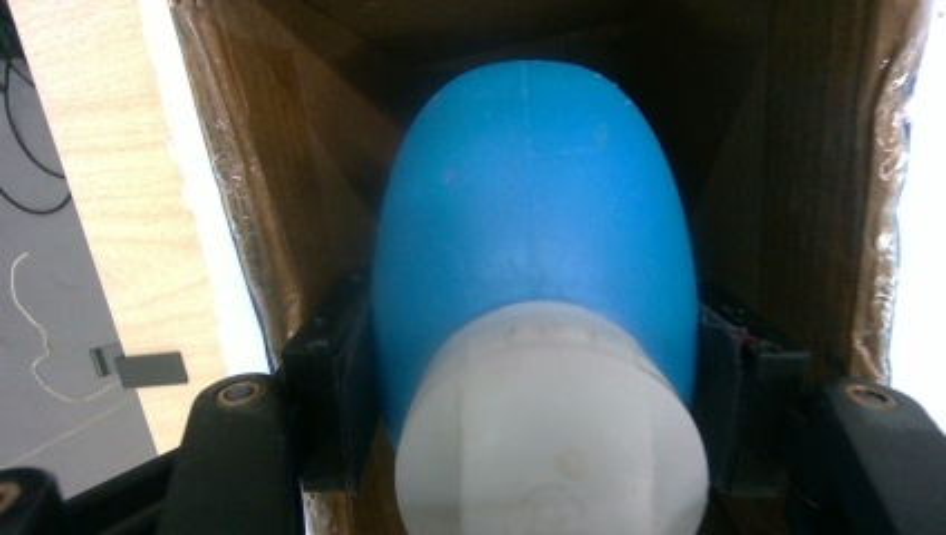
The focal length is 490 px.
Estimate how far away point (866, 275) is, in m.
0.06
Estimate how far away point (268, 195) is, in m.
0.08
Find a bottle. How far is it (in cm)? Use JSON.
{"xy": [534, 284], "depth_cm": 7.3}
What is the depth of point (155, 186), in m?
0.27
